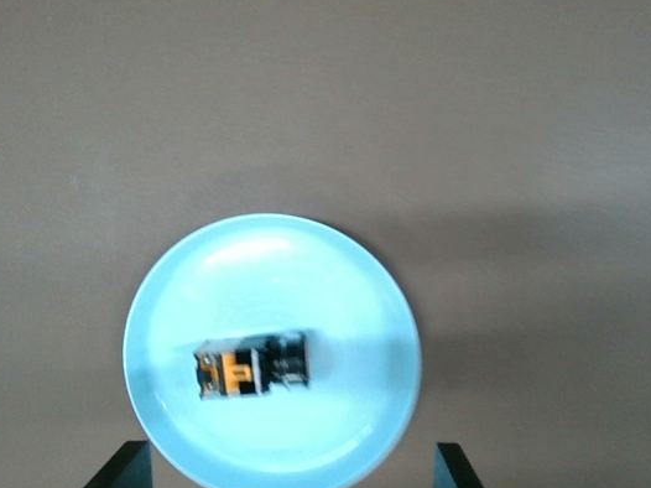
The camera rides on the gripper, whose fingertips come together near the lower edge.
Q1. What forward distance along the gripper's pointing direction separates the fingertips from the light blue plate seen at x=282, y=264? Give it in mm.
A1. About 142 mm

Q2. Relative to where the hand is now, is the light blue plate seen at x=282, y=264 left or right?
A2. Left

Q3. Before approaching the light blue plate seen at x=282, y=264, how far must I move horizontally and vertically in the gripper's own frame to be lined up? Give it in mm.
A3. Left: 15 mm, up: 64 mm

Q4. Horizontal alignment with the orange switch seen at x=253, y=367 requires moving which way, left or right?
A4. Left

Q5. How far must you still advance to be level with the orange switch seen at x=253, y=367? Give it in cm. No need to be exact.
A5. About 12 cm

